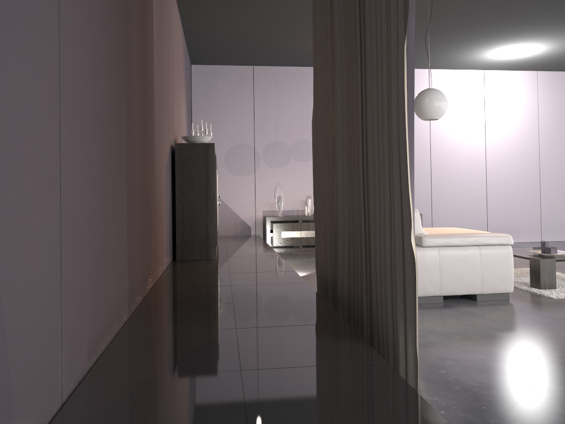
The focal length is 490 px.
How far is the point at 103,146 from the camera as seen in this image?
1.89 m

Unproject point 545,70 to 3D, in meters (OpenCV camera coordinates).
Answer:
(4.60, -2.05, 8.56)

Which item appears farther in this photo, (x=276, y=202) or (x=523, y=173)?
(x=523, y=173)

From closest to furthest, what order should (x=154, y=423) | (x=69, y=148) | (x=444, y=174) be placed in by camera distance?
1. (x=154, y=423)
2. (x=69, y=148)
3. (x=444, y=174)

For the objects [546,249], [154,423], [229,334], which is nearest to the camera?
[154,423]

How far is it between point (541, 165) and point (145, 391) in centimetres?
873

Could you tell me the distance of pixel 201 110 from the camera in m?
7.85

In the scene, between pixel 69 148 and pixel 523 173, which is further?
pixel 523 173

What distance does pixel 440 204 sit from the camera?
27.3ft

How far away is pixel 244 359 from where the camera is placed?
5.65 feet

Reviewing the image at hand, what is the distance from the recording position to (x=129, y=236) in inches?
94.5

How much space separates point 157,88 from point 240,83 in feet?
14.7

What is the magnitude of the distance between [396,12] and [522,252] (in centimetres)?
380

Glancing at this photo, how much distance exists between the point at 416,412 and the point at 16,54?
1308mm

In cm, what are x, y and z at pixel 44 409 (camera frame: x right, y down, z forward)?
(-60, 56, 123)

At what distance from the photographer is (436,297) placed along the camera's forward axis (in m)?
3.90

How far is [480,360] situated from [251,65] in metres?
6.31

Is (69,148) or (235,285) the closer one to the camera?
(69,148)

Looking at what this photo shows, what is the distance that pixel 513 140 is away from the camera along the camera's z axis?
851cm

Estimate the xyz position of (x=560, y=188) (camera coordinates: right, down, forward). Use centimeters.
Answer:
(490, 1, 861)

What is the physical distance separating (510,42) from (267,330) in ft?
21.1

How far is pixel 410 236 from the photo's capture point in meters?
1.84

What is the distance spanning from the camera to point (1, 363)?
1.00 metres
